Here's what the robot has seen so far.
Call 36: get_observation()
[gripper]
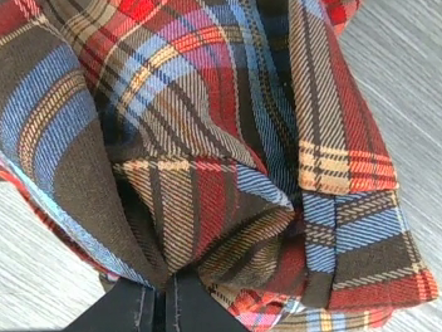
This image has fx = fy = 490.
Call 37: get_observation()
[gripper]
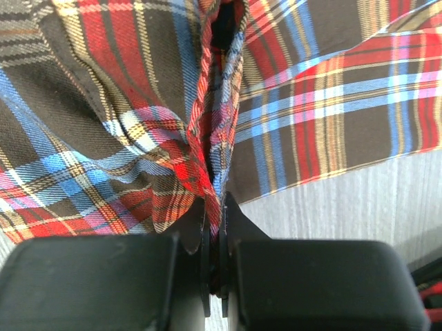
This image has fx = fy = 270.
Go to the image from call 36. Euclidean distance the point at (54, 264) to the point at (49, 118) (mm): 231
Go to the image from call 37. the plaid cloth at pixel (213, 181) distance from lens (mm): 107
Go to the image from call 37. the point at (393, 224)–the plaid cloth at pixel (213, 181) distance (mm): 240
